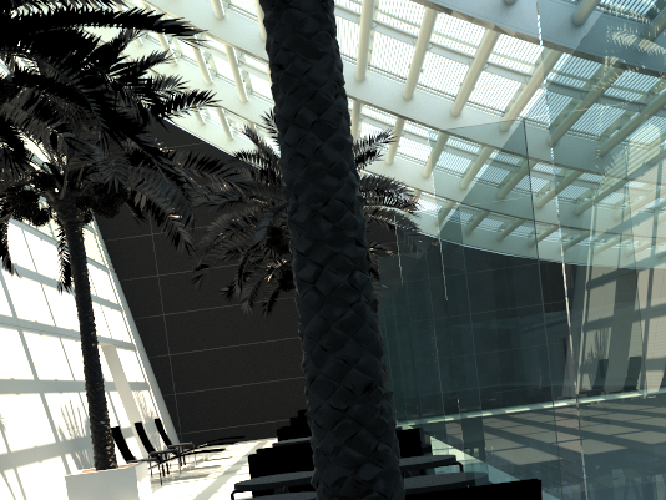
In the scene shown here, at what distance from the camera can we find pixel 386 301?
11.7 metres

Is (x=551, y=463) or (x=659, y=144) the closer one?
(x=659, y=144)

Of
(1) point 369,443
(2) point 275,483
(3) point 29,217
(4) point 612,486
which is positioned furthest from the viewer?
(3) point 29,217

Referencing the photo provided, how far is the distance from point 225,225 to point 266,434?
41.5ft

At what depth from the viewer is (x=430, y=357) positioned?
8.78 metres

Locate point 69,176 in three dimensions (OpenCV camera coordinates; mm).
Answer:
(-3600, -978, 15359)

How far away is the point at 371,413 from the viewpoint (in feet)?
11.7

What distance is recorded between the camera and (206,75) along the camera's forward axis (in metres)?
27.3

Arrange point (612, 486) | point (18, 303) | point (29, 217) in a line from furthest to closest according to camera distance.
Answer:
point (18, 303)
point (29, 217)
point (612, 486)

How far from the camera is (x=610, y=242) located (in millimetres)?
3159

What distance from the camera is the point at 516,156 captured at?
239 inches

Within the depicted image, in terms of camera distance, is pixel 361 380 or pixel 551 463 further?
pixel 551 463

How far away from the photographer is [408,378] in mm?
11575

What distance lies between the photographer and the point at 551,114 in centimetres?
320

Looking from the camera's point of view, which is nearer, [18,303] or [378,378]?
[378,378]

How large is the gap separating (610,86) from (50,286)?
2200cm

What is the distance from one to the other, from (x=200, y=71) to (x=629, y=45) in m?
25.5

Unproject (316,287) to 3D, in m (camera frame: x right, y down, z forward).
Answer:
(-0.06, 0.12, 3.65)

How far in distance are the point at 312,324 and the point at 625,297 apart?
1.02m

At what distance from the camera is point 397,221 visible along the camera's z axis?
29.2 ft

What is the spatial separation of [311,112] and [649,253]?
1.19 metres

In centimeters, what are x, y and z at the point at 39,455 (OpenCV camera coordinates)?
(-492, 335, 1780)

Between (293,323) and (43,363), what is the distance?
46.2 ft
